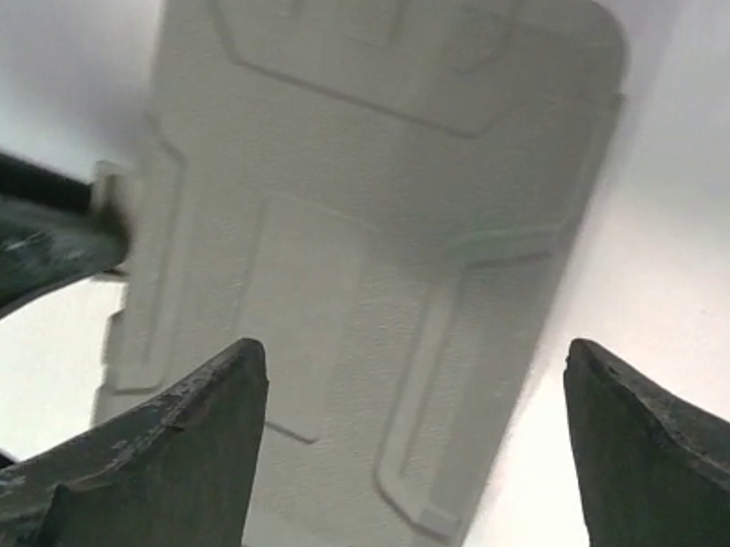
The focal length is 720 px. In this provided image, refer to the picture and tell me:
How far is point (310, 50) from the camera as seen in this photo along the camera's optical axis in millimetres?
177

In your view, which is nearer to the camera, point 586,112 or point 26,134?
point 586,112

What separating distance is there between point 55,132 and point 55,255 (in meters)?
0.073

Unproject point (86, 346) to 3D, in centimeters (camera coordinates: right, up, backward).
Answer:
(-10.6, -2.8, -28.1)

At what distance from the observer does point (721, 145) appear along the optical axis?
0.189 m

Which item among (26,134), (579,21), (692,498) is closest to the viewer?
(692,498)

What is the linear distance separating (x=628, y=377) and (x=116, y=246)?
15.9cm

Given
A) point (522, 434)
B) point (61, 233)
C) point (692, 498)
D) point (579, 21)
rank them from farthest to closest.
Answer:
1. point (522, 434)
2. point (61, 233)
3. point (579, 21)
4. point (692, 498)

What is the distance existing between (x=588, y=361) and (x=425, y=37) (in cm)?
8.6

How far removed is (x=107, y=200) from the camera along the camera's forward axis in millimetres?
222

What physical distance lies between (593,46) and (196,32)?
99 mm

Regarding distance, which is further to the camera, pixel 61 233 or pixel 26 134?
pixel 26 134

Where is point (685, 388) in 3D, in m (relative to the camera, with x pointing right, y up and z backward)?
(0.096, -0.035, -0.207)

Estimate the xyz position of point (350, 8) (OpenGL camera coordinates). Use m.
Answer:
(-0.003, 0.064, -0.172)

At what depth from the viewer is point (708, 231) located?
0.641 ft

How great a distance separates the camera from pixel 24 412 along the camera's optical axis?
11.80 inches

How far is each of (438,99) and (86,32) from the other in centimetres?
14.4

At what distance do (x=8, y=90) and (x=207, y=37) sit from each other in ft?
0.396

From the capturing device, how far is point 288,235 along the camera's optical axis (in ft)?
0.619

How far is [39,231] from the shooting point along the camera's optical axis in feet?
0.671

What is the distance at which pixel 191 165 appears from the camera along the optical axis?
0.634ft

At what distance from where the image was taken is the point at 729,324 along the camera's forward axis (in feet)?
0.653

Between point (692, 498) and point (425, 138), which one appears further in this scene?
point (425, 138)
